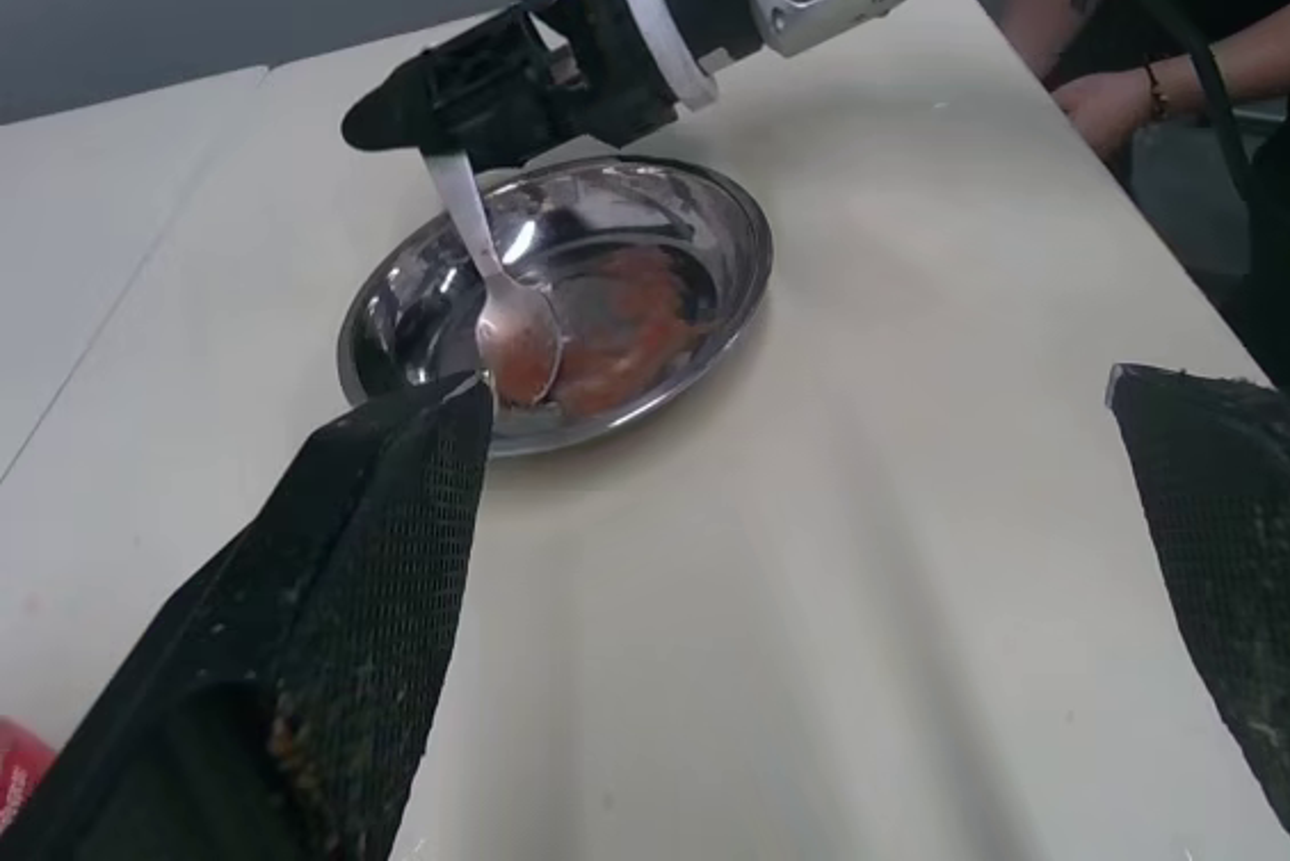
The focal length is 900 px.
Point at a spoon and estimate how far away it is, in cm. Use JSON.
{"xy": [508, 291], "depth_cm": 30.0}
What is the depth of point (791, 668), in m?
0.200
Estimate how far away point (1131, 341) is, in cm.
25.3
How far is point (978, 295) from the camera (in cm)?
27.8
